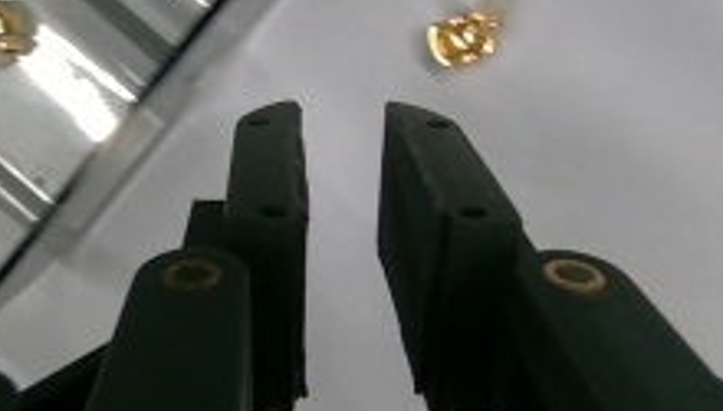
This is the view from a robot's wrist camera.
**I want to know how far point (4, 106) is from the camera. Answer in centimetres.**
15.1 cm

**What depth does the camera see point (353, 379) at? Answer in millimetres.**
168 mm

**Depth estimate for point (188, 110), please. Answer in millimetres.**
153 mm

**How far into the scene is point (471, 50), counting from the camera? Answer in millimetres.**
149 mm

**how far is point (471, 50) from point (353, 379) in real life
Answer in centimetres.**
7.8 cm

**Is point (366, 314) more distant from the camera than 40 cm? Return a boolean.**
False

